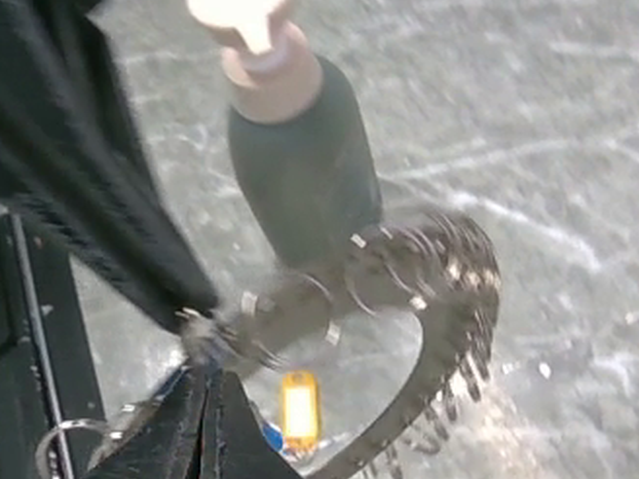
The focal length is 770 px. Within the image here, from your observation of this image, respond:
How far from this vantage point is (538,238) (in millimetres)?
476

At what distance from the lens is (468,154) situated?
51.6cm

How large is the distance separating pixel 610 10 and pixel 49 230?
19.57 inches

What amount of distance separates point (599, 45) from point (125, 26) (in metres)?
0.370

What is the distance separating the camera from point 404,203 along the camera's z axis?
50.7 cm

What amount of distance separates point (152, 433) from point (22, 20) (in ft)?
0.248

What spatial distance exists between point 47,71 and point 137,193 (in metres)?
0.028

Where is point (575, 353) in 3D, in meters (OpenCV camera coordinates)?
(0.141, 0.064, 0.438)

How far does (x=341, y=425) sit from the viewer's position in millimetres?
443

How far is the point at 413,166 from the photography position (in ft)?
1.706

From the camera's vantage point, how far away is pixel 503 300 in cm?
46.2

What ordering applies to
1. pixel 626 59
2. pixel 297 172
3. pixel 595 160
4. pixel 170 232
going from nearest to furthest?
1. pixel 170 232
2. pixel 297 172
3. pixel 595 160
4. pixel 626 59

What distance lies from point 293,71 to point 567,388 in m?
0.227

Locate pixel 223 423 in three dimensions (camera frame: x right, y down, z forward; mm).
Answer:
(-14, 27, 110)

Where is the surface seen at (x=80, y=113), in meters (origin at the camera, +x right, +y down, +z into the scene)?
(-0.044, -0.023, 0.140)

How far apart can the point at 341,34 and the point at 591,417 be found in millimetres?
328

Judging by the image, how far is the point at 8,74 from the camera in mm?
131

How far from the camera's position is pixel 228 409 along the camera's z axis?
0.380 ft

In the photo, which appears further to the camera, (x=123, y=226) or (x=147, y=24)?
(x=147, y=24)

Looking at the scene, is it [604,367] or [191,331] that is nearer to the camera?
[191,331]

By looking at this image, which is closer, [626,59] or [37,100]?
[37,100]

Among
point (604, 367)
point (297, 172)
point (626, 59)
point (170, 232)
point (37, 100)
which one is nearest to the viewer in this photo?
point (37, 100)

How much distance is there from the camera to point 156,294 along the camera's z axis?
0.509 feet
